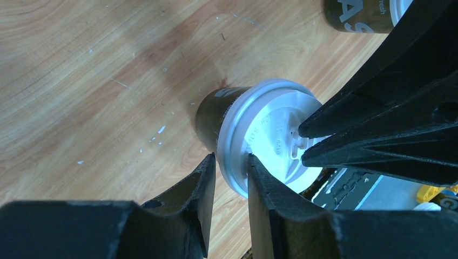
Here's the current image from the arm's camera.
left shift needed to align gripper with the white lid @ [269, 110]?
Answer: nope
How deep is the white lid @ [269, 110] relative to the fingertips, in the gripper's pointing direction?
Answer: about 2 centimetres
